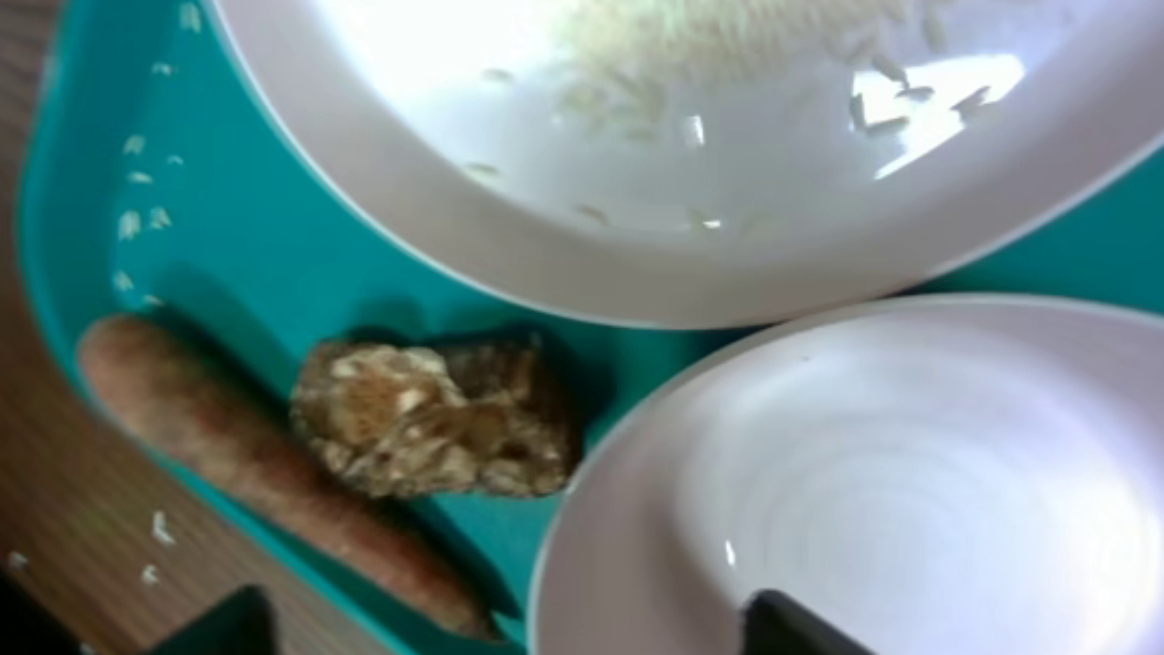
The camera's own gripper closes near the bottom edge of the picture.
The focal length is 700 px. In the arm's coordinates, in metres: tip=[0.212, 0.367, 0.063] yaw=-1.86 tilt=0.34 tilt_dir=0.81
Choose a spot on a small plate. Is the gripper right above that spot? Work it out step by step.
Small plate: pixel (917, 462)
Spot straight below the gripper: (544, 552)
Offset right in the picture ≈ 0.062 m
Offset up in the picture ≈ 0.006 m
Picture right, in the arm's axes = (cos(yaw), sin(yaw)) = (cos(-1.86), sin(-1.86)) = (-0.285, -0.958)
Picture up, in the arm's axes = (-sin(yaw), cos(yaw)) = (0.958, -0.285)
Move = offset right × picture right + offset up × picture up = 0.062 × (-0.285, -0.958) + 0.006 × (0.958, -0.285) = (-0.012, -0.061) m
New position = tip + move = (0.212, 0.367) + (-0.012, -0.061) = (0.200, 0.306) m
Length of the move = √((-0.012)² + (-0.061)²) = 0.062 m
Lined up (within 0.02 m)? 0.062 ≥ 0.02, so no
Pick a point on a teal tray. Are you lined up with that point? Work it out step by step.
Teal tray: pixel (266, 263)
Spot straight below the gripper: (544, 552)
Offset right in the picture ≈ -0.086 m
Offset up in the picture ≈ 0.037 m
Picture right, in the arm's axes = (cos(yaw), sin(yaw)) = (cos(-1.86), sin(-1.86)) = (-0.285, -0.958)
Picture up, in the arm's axes = (-sin(yaw), cos(yaw)) = (0.958, -0.285)
Move = offset right × picture right + offset up × picture up = -0.086 × (-0.285, -0.958) + 0.037 × (0.958, -0.285) = (0.060, 0.072) m
New position = tip + move = (0.212, 0.367) + (0.060, 0.072) = (0.272, 0.439) m
Length of the move = √(0.060² + 0.072²) = 0.094 m
Lined up (within 0.02 m)? 0.094 ≥ 0.02, so no
